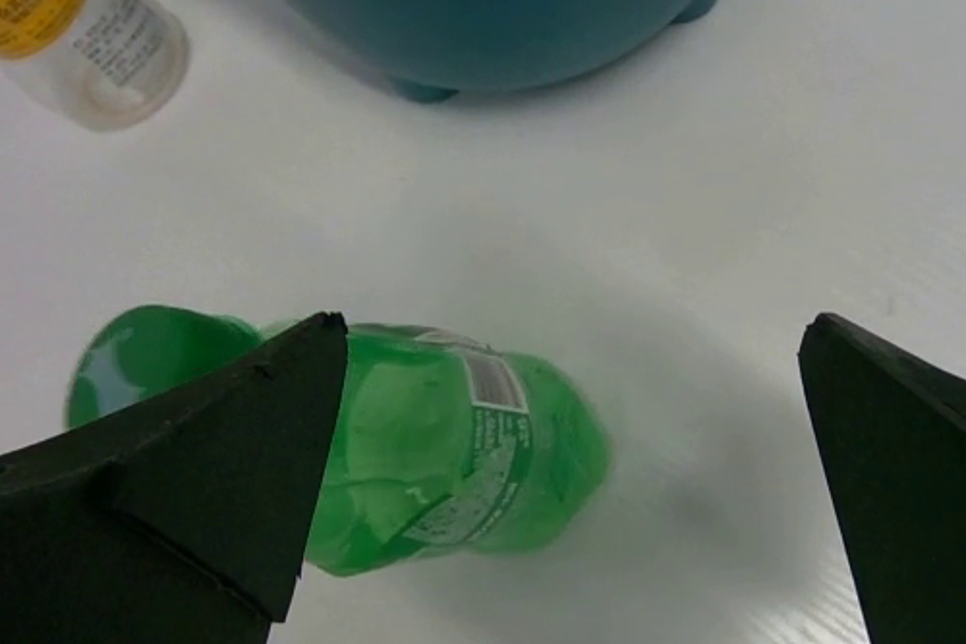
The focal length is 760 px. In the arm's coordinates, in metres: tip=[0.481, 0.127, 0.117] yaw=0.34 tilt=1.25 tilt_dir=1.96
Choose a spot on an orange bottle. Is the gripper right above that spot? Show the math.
Orange bottle: at (51, 4)
Going straight down, the gripper lands at: (631, 426)
Offset right in the image ~ -0.210 m
Offset up in the image ~ 0.153 m
Image right, in the arm's axes = (cos(yaw), sin(yaw)) = (cos(0.34), sin(0.34)) = (0.943, 0.333)
Image up, in the arm's axes = (-sin(yaw), cos(yaw)) = (-0.333, 0.943)
Move = offset right * image right + offset up * image up = -0.210 * (0.943, 0.333) + 0.153 * (-0.333, 0.943) = (-0.249, 0.074) m
Target = tip + move = (0.481, 0.127) + (-0.249, 0.074) = (0.232, 0.201) m
Distance to move = sqrt((-0.249)**2 + 0.074**2) = 0.260 m
Lined up (within 0.02 m)? 0.260 >= 0.02, so no
